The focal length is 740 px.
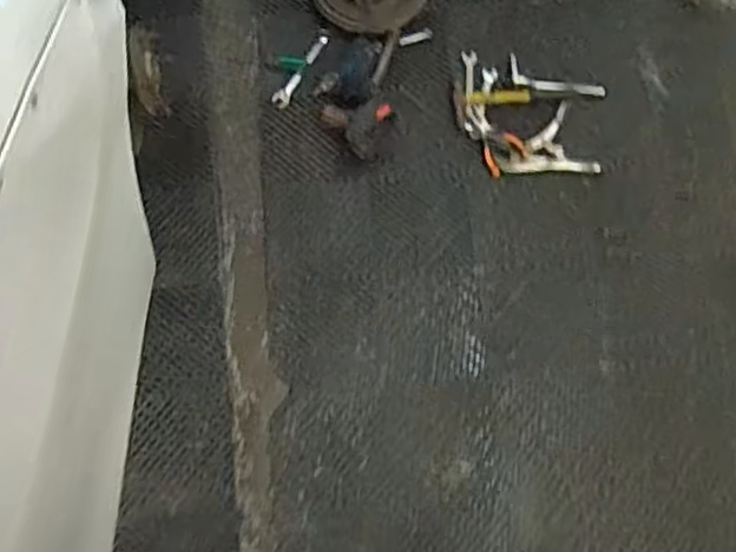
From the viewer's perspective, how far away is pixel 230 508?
129.8 cm

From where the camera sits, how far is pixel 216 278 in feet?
4.673

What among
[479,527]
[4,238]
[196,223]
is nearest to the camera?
[4,238]

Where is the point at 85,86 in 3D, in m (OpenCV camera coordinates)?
(-0.239, -0.160, 0.616)

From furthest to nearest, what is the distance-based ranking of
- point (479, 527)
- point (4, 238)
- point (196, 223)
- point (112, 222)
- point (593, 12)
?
point (593, 12), point (196, 223), point (479, 527), point (112, 222), point (4, 238)

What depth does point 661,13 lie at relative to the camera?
1.619 meters

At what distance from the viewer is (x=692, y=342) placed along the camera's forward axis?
55.83 inches

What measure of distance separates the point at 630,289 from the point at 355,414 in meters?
0.581

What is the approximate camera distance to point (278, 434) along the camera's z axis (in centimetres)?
135.1

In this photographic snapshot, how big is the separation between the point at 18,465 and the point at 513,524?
95.7 centimetres

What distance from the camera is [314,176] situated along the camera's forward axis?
1472mm

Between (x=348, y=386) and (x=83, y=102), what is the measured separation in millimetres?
866

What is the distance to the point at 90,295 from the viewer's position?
66.3cm

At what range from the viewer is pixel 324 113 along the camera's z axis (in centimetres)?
149.6

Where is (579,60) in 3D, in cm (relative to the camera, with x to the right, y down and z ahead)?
(44.7, -45.6, 156.7)

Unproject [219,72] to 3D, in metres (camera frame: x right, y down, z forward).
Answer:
(-0.311, -0.428, 1.539)

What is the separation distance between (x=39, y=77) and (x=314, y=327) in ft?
2.982

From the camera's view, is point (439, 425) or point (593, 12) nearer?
point (439, 425)

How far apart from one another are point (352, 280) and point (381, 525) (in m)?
0.446

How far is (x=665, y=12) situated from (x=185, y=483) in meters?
1.383

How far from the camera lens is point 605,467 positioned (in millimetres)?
1352

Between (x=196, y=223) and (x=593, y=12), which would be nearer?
(x=196, y=223)
